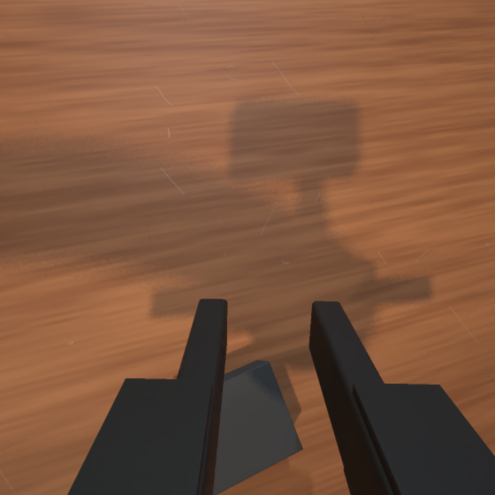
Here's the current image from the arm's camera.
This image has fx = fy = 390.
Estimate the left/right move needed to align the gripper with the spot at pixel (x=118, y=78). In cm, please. 7.8 to the left
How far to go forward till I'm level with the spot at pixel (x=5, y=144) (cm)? 6.0
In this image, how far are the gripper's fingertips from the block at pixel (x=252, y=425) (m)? 0.045
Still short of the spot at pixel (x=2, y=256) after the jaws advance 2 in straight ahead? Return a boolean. False
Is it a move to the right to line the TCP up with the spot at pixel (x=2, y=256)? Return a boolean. False
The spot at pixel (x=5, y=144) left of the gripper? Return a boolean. True
